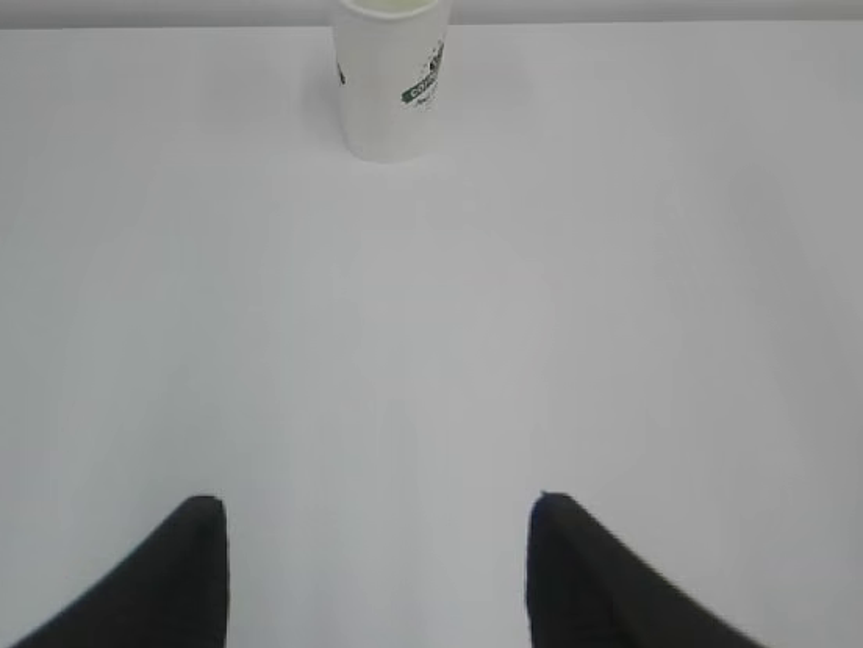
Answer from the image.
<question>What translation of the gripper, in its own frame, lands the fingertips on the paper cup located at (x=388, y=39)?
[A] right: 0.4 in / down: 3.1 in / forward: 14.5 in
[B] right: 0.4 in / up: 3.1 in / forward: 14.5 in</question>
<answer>B</answer>
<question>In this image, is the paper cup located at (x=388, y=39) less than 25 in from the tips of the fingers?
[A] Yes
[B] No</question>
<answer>A</answer>
